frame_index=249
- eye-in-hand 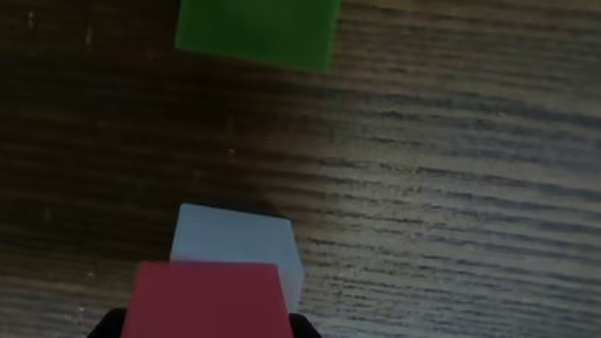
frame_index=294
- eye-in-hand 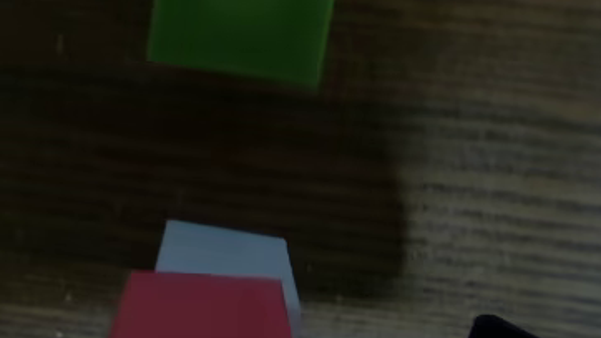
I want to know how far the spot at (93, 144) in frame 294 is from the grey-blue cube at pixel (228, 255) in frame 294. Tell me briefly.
roughly 0.036 m
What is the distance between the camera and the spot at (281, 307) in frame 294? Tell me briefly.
Looks like 0.084 m.
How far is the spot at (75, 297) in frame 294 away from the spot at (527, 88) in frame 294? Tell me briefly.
It comes to 0.104 m.
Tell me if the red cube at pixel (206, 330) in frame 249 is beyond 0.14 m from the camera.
nope
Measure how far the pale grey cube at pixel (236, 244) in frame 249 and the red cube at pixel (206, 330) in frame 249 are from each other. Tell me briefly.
Roughly 0.035 m.
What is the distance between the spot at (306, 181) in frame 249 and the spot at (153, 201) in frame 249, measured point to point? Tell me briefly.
It comes to 0.035 m.
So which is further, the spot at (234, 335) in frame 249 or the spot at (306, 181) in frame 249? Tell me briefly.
It would be the spot at (306, 181) in frame 249.
